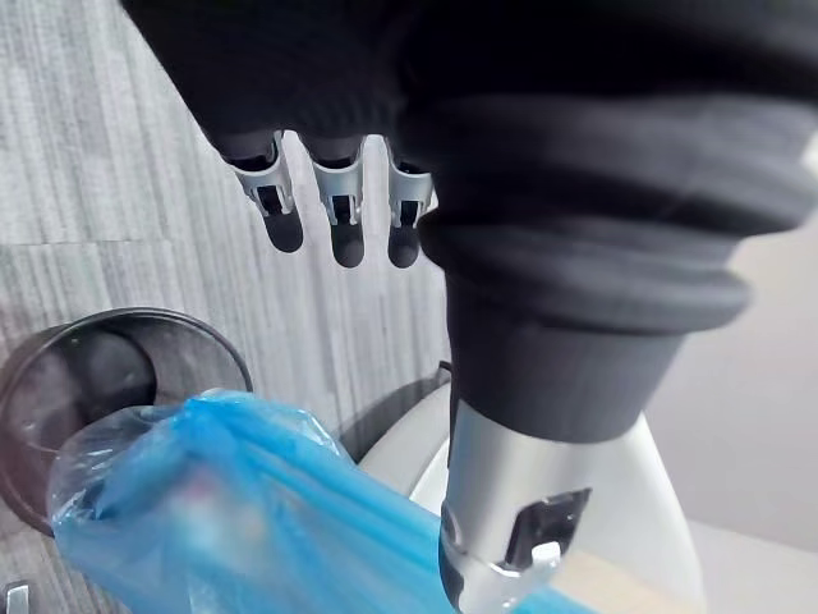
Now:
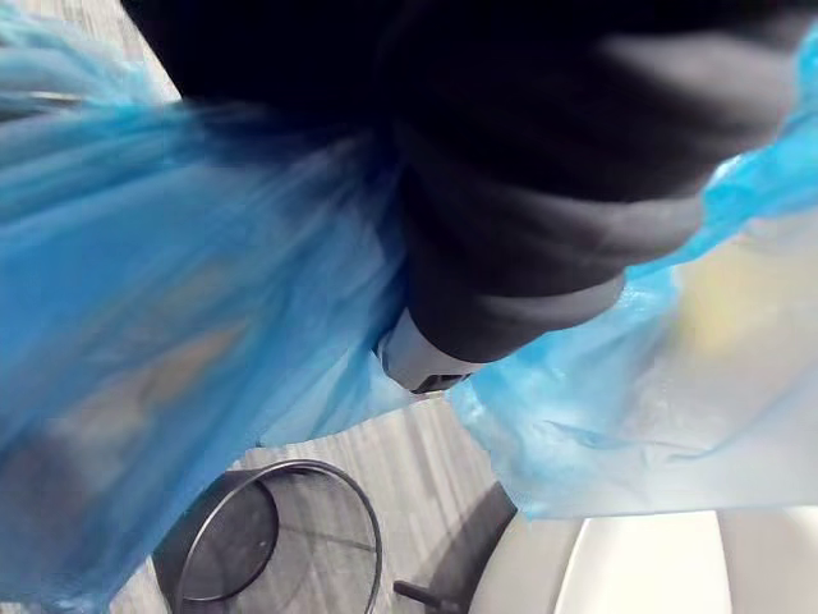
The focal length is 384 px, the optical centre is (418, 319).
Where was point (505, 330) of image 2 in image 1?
moved
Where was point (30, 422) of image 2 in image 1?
out of view
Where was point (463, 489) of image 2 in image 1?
[363, 390]
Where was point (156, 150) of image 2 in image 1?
out of view
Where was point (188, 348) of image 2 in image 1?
out of view
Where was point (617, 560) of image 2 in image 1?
hidden
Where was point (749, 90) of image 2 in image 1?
out of view
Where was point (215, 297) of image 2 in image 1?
out of view
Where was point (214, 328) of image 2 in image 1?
out of view
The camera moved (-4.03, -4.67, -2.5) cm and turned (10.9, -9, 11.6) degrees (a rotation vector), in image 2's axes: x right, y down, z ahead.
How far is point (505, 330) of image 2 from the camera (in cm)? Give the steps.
In image 1: it moved, so can't triangulate
Depth ≈ 7.7 cm
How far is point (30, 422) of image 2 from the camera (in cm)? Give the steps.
In image 1: out of view, so can't triangulate
Depth ≈ 8.9 cm
